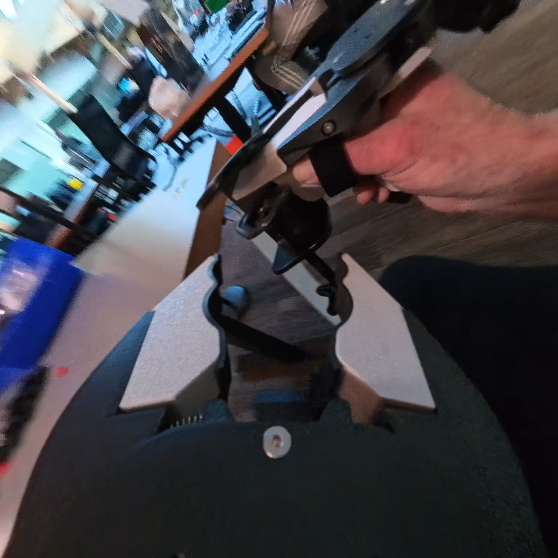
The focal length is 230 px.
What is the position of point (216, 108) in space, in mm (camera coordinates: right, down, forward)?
(-327, -897, 1235)

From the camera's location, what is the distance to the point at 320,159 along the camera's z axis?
0.493ft

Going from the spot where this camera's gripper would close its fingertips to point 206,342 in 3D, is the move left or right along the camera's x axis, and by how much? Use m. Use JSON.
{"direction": "left", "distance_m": 0.024}

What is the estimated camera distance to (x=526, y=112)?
2.764ft

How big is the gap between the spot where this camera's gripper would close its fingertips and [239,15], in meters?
1.921

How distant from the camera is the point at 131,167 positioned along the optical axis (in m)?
2.030

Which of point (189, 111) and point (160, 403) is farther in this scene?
point (189, 111)

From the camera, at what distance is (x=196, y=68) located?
4.491 ft

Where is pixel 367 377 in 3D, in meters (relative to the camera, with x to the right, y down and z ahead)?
(0.025, 0.028, 0.066)

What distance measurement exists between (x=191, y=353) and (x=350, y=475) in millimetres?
52

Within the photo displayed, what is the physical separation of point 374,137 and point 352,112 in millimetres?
24

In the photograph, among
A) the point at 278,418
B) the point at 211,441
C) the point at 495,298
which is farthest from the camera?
the point at 278,418

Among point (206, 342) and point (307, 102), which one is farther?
point (307, 102)

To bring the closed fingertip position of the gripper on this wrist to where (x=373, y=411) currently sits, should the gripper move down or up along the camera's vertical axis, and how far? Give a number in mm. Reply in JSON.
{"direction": "down", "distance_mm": 51}

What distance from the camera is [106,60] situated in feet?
15.692

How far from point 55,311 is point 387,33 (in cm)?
52.7

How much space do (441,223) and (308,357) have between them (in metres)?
0.703

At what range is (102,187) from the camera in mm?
2099

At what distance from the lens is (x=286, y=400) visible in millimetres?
891

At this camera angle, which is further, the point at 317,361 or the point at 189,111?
the point at 189,111

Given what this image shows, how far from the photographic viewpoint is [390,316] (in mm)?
86

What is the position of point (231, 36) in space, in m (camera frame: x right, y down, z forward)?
(-0.276, -1.419, 1.368)

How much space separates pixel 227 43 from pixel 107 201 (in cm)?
166.1

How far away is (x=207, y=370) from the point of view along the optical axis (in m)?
0.068

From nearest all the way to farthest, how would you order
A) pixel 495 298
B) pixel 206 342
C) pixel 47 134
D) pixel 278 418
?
pixel 206 342 → pixel 495 298 → pixel 278 418 → pixel 47 134

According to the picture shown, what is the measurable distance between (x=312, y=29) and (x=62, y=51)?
21.480 ft

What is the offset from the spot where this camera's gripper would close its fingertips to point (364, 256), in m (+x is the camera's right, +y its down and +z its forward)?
(0.358, -0.079, 0.830)
